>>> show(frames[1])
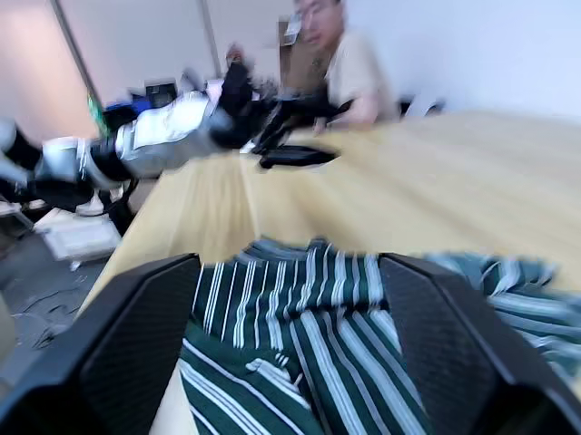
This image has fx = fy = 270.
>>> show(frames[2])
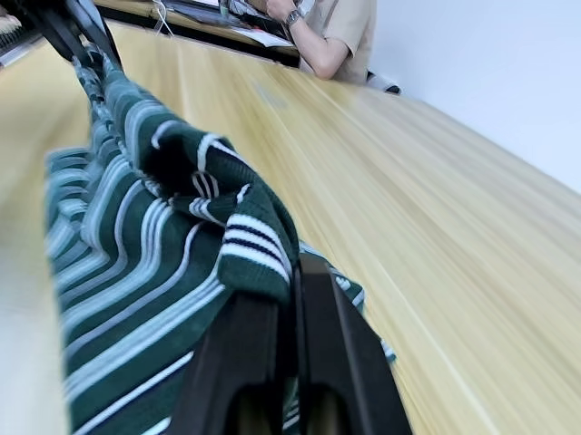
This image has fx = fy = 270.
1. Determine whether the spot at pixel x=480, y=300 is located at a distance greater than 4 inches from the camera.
Yes
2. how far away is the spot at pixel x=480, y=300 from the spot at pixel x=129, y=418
Roughly 11.0 inches
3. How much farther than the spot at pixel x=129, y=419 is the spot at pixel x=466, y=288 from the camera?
Roughly 5.6 inches
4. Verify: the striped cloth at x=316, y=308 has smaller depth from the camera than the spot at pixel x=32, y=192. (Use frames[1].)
Yes
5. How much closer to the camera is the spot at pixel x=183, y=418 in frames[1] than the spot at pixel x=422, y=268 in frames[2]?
2.7 inches
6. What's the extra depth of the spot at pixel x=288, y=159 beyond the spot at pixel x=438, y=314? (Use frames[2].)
Roughly 5.8 inches
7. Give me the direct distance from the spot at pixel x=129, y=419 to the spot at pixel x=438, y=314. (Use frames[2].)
Roughly 8.7 inches
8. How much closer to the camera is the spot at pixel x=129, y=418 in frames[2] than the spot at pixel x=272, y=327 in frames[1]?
4.9 inches
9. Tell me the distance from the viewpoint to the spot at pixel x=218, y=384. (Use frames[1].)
Roughly 8.2 inches
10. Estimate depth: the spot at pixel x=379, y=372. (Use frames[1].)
Roughly 7.8 inches
